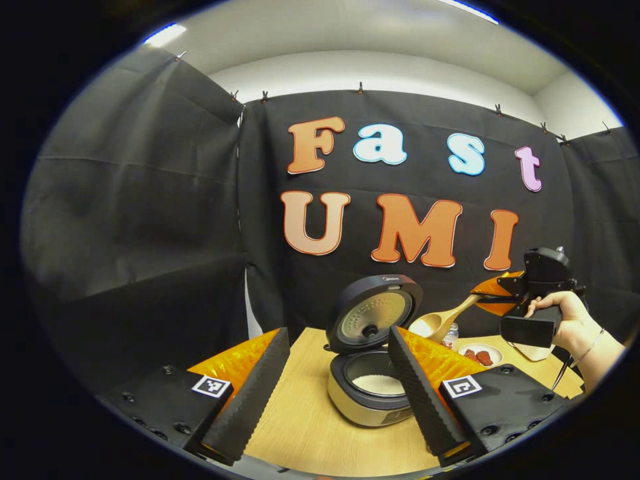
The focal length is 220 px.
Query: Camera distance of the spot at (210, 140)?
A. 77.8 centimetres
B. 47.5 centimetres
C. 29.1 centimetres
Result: A.
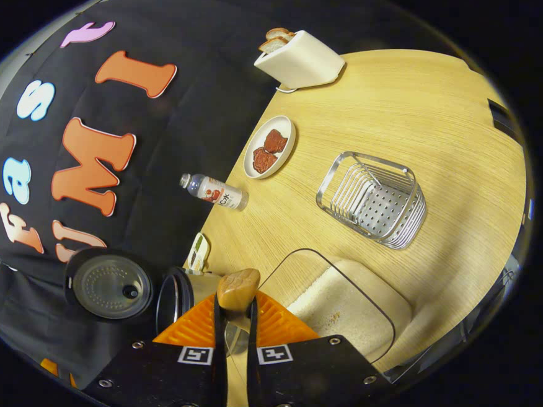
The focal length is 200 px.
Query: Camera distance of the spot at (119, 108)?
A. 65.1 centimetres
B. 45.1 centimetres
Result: B.
